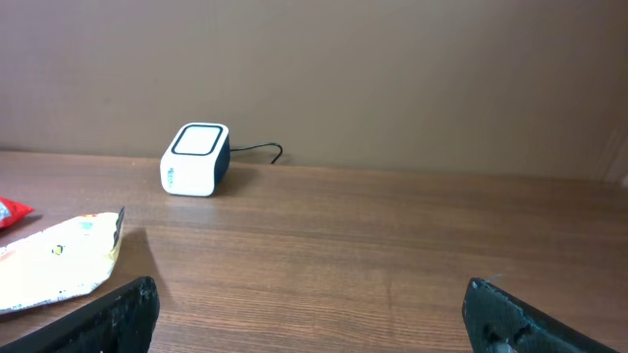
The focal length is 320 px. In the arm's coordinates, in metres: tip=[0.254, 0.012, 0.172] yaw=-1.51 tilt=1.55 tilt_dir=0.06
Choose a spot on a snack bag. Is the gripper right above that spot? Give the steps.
Snack bag: pixel (57, 264)
Spot straight below the gripper: below the picture
Error right in the picture ≈ -0.245 m
Error up in the picture ≈ 0.170 m
Picture right, in the arm's axes = (cos(yaw), sin(yaw)) = (cos(-1.51), sin(-1.51)) = (0.061, -0.998)
Picture up, in the arm's axes = (-sin(yaw), cos(yaw)) = (0.998, 0.061)
Move = error right × picture right + error up × picture up = -0.245 × (0.061, -0.998) + 0.170 × (0.998, 0.061) = (0.155, 0.255) m
New position = tip + move = (0.254, 0.012) + (0.155, 0.255) = (0.409, 0.267) m
Distance to move = √(0.155² + 0.255²) = 0.298 m
Lined up (within 0.02 m)? 0.298 ≥ 0.02, so no
